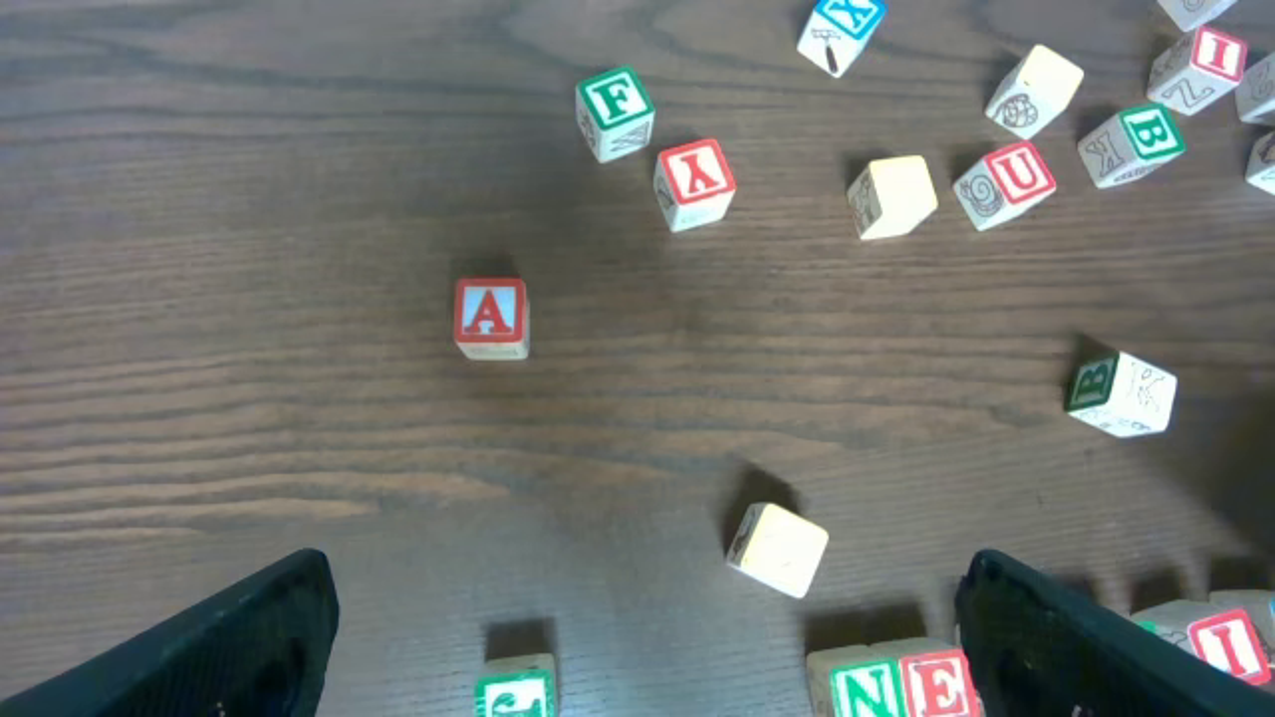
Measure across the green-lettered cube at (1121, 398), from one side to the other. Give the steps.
True size: about 3.7 cm
Opposite edges: (1107, 430), (1139, 359)
Size in the image = sqrt((1139 - 1107)^2 + (430 - 359)^2) = 78 px
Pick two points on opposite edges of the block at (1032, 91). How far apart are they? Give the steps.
True size: about 3.4 cm
Opposite edges: (1007, 76), (1063, 111)
Size in the image = sqrt((1063 - 1007)^2 + (111 - 76)^2) = 66 px
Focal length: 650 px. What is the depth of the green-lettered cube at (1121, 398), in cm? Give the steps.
Distance = focal length * true size / size in the image = 650 * 3.7 / 78 = 30.8 cm
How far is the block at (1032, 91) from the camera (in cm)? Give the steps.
Distance = focal length * true size / size in the image = 650 * 3.4 / 66 = 33.5 cm
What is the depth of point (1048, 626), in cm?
7.2
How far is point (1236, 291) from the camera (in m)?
0.36
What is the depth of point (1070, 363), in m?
0.34
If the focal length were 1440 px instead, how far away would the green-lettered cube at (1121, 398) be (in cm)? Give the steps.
Distance = focal length * true size / size in the image = 1440 * 3.7 / 78 = 68.3 cm
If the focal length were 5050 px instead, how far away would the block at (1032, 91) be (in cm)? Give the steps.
Distance = focal length * true size / size in the image = 5050 * 3.4 / 66 = 260.2 cm
